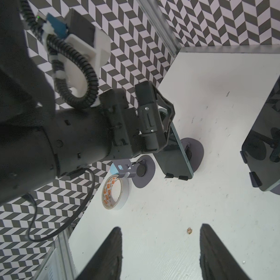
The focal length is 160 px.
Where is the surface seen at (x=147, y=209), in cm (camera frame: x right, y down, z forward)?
(2.1, 16.0, 37.1)

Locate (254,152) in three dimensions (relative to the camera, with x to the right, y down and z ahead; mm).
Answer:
(159, 17, 201)

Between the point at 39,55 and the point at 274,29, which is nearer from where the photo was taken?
the point at 274,29

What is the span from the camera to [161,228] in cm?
32.8

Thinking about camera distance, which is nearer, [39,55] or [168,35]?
[39,55]

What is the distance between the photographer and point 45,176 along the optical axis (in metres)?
0.130

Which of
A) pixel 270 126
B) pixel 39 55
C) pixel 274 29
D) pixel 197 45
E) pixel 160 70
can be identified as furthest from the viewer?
pixel 160 70

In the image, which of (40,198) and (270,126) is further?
(40,198)

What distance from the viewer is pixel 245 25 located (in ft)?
1.099

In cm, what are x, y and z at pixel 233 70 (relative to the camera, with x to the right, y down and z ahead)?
(22.0, -15.1, 34.9)

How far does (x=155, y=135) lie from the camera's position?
6.28 inches

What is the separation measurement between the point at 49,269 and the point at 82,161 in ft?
2.067

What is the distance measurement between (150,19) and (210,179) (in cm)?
47.6

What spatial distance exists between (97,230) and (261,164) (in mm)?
457

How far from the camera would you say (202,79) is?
403 millimetres

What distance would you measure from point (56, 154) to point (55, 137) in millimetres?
12

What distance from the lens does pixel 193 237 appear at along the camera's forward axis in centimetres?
27.7

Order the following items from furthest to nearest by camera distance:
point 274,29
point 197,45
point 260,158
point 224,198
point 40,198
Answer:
point 40,198 → point 197,45 → point 274,29 → point 224,198 → point 260,158

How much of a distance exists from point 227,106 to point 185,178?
0.175 m

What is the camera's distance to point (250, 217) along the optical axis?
22.8cm

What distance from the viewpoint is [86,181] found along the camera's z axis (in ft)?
1.929

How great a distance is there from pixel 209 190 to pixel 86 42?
0.951ft

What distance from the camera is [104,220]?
0.460 m
